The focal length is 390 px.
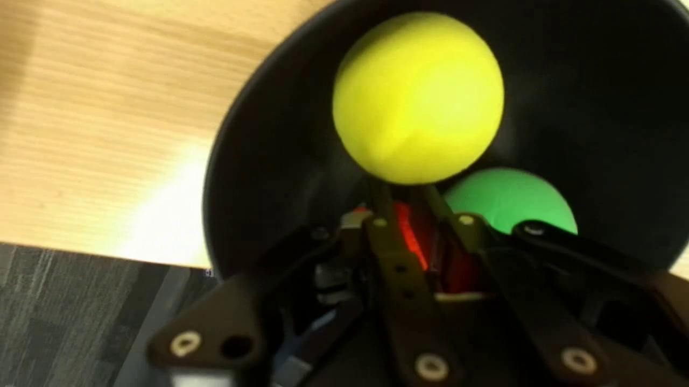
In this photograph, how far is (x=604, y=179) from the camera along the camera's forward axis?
0.16 metres

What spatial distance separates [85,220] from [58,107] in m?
0.06

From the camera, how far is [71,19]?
0.500 ft

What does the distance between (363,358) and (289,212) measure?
92 mm

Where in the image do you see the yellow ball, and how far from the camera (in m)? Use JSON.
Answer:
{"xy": [417, 99], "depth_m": 0.127}

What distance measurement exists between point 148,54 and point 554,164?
177 mm

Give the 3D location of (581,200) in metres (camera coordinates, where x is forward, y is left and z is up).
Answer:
(0.168, -0.100, -0.004)

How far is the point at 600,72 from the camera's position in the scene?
0.476 ft

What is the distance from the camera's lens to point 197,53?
160 mm

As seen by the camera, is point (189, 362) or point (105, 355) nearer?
point (189, 362)

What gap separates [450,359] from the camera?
0.235 feet

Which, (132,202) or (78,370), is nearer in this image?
(132,202)

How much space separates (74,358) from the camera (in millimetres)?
1256

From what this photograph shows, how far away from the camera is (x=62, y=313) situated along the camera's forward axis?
3.872ft

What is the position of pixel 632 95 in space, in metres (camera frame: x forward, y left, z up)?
(0.142, -0.103, 0.034)

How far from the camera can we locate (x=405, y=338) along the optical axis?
0.253ft

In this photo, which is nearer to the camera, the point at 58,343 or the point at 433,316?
the point at 433,316

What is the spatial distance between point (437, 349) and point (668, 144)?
0.13 m
